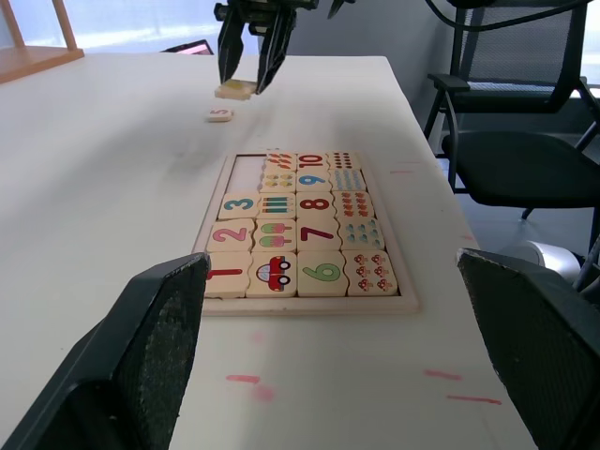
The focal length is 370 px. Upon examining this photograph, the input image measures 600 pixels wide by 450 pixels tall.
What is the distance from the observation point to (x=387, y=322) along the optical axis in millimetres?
190

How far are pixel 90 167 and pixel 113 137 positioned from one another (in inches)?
2.81

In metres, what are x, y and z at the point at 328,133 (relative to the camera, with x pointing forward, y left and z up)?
(0.402, -0.031, 0.098)

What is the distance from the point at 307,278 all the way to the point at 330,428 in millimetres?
82

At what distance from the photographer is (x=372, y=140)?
0.388 m

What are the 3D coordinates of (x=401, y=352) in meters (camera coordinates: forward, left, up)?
(0.176, -0.049, -0.061)

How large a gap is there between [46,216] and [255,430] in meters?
0.225

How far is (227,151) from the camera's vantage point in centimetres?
36.2

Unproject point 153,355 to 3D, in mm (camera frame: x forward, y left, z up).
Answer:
(66, 26, -24)

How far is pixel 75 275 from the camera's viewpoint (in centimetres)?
21.6

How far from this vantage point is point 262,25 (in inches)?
14.18

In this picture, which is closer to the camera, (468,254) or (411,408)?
(468,254)

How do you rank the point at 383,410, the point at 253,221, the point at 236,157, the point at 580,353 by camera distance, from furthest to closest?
the point at 236,157
the point at 253,221
the point at 383,410
the point at 580,353

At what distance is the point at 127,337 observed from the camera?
60 mm

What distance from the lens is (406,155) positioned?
35.8 centimetres

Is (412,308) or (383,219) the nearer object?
(412,308)

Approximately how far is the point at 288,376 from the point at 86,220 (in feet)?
0.626

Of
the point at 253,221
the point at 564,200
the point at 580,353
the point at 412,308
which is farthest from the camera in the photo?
the point at 564,200

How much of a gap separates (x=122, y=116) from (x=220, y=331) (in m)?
0.360

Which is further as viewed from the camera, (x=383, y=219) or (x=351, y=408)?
(x=383, y=219)

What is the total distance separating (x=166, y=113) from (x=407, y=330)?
1.278ft

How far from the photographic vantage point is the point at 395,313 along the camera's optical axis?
195mm

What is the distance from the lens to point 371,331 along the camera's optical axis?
186 millimetres
